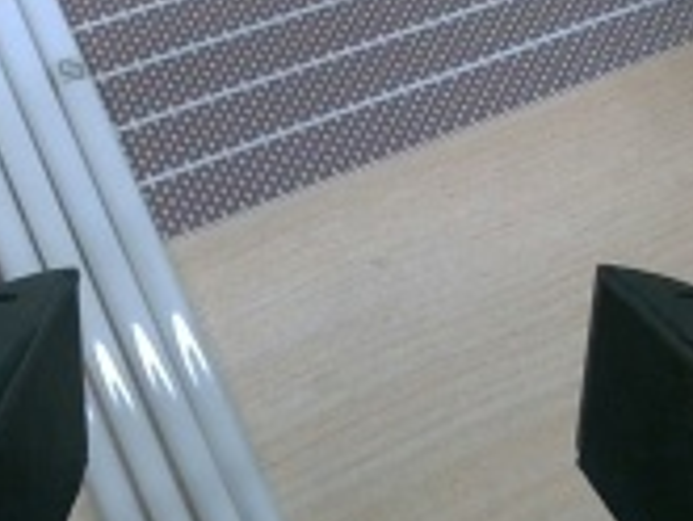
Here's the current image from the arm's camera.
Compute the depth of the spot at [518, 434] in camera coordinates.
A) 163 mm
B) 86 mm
A
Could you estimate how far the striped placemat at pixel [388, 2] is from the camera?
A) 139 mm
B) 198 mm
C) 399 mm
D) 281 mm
B
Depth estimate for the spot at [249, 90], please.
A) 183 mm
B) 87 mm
A
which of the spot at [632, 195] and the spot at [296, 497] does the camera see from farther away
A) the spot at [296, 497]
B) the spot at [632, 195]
B
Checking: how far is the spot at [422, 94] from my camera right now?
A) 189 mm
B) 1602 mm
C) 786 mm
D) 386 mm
A
